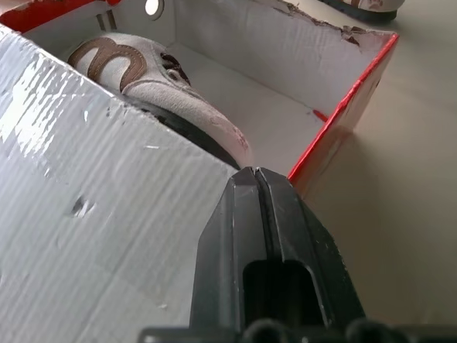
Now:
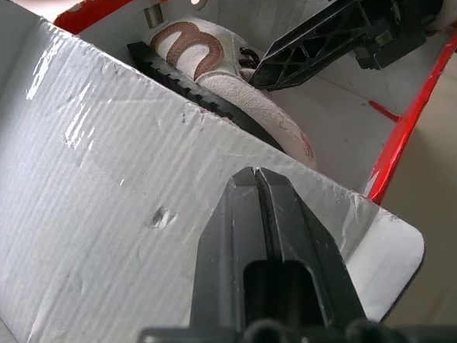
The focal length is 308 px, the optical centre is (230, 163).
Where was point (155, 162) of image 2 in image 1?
[79, 153]
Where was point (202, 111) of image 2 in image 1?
[125, 105]
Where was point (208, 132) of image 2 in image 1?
[129, 125]
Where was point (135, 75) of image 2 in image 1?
[67, 71]
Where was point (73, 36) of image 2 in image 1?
[13, 32]
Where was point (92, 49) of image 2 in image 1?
[29, 45]
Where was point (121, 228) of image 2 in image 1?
[43, 218]
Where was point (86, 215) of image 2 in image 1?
[11, 206]
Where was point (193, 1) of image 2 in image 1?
[149, 12]
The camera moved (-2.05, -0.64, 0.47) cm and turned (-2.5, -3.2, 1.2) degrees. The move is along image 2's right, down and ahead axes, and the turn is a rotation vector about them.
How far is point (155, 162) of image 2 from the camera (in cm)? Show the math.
Match in image 1: (79, 153)
Lens distortion: small
Corrected for the turn = (79, 153) rotated by (2.5, 3.2, -1.2) degrees = (99, 143)
Parallax in x = 99 - 155 = -56 px
Pixels from centre = 99 - 230 = -131 px
Depth = (focal length * move right - pixels from centre * move ahead) / parallax = (308 * (-2.05) - (-131) * 0.47) / (-56) = (-631.4 - (-61.57)) / (-56) = -569.83 / (-56) = 10.2 cm
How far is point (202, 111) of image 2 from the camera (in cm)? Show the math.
Match in image 1: (125, 105)
Lens distortion: small
Corrected for the turn = (125, 105) rotated by (2.5, 3.2, -1.2) degrees = (142, 94)
Parallax in x = 142 - 202 = -60 px
Pixels from centre = 142 - 230 = -88 px
Depth = (focal length * move right - pixels from centre * move ahead) / parallax = (308 * (-2.05) - (-88) * 0.47) / (-60) = (-631.4 - (-41.36)) / (-60) = -590.04 / (-60) = 9.8 cm
